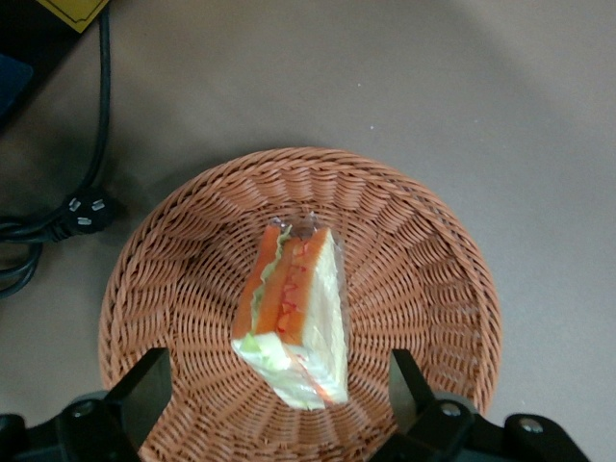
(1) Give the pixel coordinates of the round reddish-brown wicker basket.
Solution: (x=423, y=261)
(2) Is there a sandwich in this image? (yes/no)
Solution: yes
